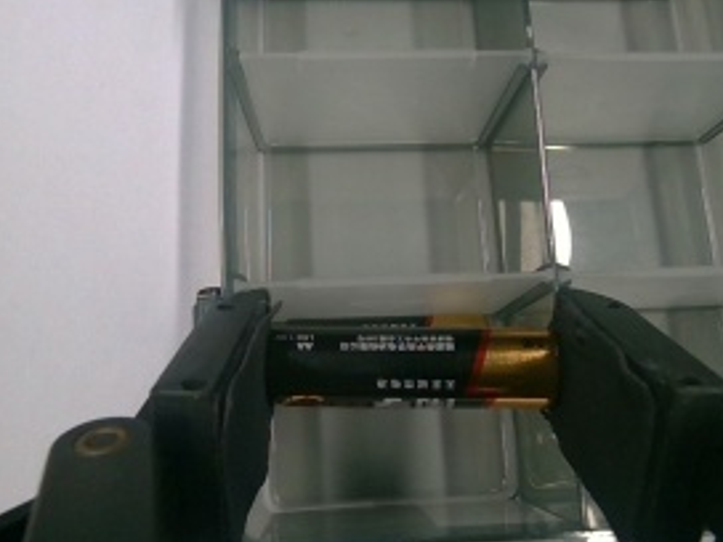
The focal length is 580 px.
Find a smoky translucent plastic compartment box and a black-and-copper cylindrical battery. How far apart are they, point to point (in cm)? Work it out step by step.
Smoky translucent plastic compartment box: at (509, 136), depth ≈ 13.8 cm
Black-and-copper cylindrical battery: at (442, 367), depth ≈ 8.4 cm
Difference across the image ≈ 5.4 cm
Depth difference = 13.8 - 8.4 = 5.4 cm
Distance = √(difference across the image² + depth difference²) = √(5.4² + 5.4²) = 7.6 cm
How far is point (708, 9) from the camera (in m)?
0.17
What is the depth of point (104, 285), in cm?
15.0
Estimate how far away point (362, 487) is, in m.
0.14
